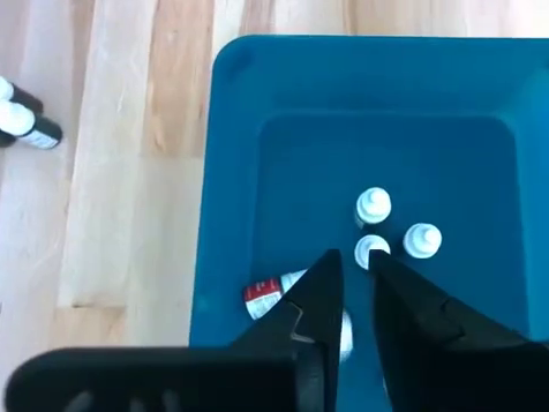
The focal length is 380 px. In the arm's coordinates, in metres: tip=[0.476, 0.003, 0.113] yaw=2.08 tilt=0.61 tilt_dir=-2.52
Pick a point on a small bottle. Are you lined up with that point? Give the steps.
Small bottle: pixel (375, 202)
Going straight down, the gripper lands at: (357, 286)
Gap right in the image ~ 0.009 m
Gap up in the image ~ 0.041 m
Image right, in the arm's axes = (cos(yaw), sin(yaw)) = (cos(2.08), sin(2.08)) = (-0.487, 0.873)
Image up, in the arm's axes = (-sin(yaw), cos(yaw)) = (-0.873, -0.487)
Move = gap right * image right + gap up * image up = 0.009 * (-0.487, 0.873) + 0.041 * (-0.873, -0.487) = (-0.040, -0.012) m
New position = tip + move = (0.476, 0.003) + (-0.040, -0.012) = (0.436, -0.009) m
Distance to move = sqrt((-0.040)**2 + (-0.012)**2) = 0.042 m
Lined up (within 0.02 m)? 0.042 >= 0.02, so no
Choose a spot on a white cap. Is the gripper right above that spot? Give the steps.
White cap: pixel (423, 238)
Going straight down, the gripper lands at: (357, 286)
Gap right in the image ~ 0.035 m
Gap up in the image ~ 0.024 m
Image right, in the arm's axes = (cos(yaw), sin(yaw)) = (cos(2.08), sin(2.08)) = (-0.487, 0.873)
Image up, in the arm's axes = (-sin(yaw), cos(yaw)) = (-0.873, -0.487)
Move = gap right * image right + gap up * image up = 0.035 * (-0.487, 0.873) + 0.024 * (-0.873, -0.487) = (-0.038, 0.019) m
New position = tip + move = (0.476, 0.003) + (-0.038, 0.019) = (0.438, 0.022) m
Distance to move = sqrt((-0.038)**2 + 0.019**2) = 0.042 m
Lined up (within 0.02 m)? 0.042 >= 0.02, so no
